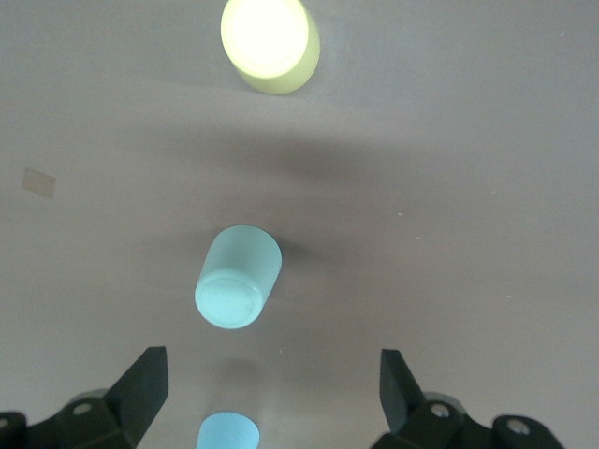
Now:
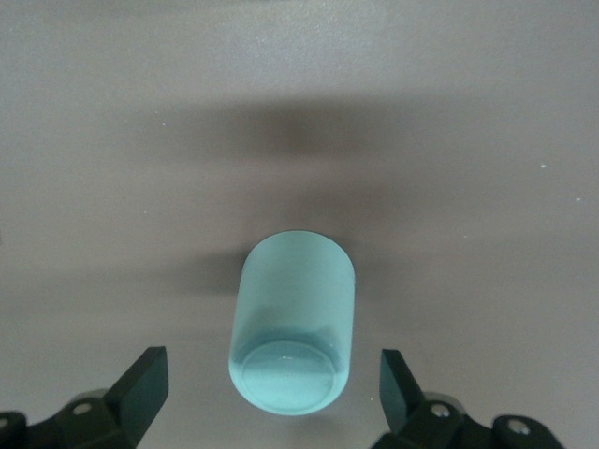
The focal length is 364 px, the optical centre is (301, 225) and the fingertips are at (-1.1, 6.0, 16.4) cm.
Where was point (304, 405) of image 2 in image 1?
[233, 321]
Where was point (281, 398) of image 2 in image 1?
[220, 314]
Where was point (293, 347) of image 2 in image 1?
[234, 283]
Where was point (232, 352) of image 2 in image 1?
[198, 279]
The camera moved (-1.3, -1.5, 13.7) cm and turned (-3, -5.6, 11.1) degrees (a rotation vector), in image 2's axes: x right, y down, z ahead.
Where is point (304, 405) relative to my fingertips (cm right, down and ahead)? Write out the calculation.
Match in image 1: (233, 321)
Lens distortion: small
Without the rotation = (233, 321) rotated by (3, 5.6, -11.1) degrees = (287, 308)
Parallax in y = 308 − 405 = -97 px
Pixels from centre = 308 − 225 = 83 px
Depth = (focal length × move down − pixels from centre × move ahead) / parallax = (364 × (-1.5) − 83 × 13.7) / (-97) = (-546 − 1137.1) / (-97) = -1683.1 / (-97) = 17.4 cm
Right of the camera = (x − centre x) × depth / focal length = (304 − 301) × 17.4 / 364 = 0.1 cm
Down from the camera = (y − centre y) × depth / focal length = (405 − 225) × 17.4 / 364 = 8.6 cm
Offset = (right, down, depth) − fingertips = (0.1, 8.6, 17.4) − (-1.1, 6.0, 16.4) = (1.2, 2.6, 1.0) cm
Between the fingers? no
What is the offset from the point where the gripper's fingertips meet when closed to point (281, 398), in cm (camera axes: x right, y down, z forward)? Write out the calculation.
Match in image 1: (220, 314)
Lens distortion: small
Without the rotation = (220, 314) rotated by (3, 5.6, -11.1) degrees = (273, 303)
Parallax in y = 303 − 398 = -95 px
Pixels from centre = 303 − 225 = 78 px
Depth = (focal length × move down − pixels from centre × move ahead) / parallax = (364 × (-1.5) − 78 × 13.7) / (-95) = (-546 − 1068.6) / (-95) = -1614.6 / (-95) = 17.0 cm
Right of the camera = (x − centre x) × depth / focal length = (281 − 301) × 17.0 / 364 = -0.9 cm
Down from the camera = (y − centre y) × depth / focal length = (398 − 225) × 17.0 / 364 = 8.1 cm
Offset = (right, down, depth) − fingertips = (-0.9, 8.1, 17.0) − (-1.1, 6.0, 16.4) = (0.2, 2.1, 0.6) cm
Between the fingers? no
